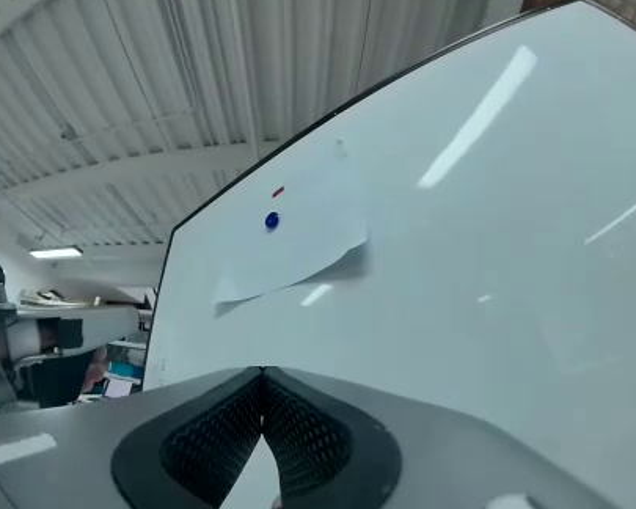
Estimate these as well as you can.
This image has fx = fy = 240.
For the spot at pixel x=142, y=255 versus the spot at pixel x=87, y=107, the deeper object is the spot at pixel x=142, y=255.
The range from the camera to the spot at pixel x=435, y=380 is 18.9 centimeters.
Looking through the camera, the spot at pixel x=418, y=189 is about 26.3 centimeters away.
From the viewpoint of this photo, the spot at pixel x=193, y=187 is 206.8 centimeters away.
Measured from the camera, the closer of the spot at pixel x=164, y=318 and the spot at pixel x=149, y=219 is the spot at pixel x=164, y=318.
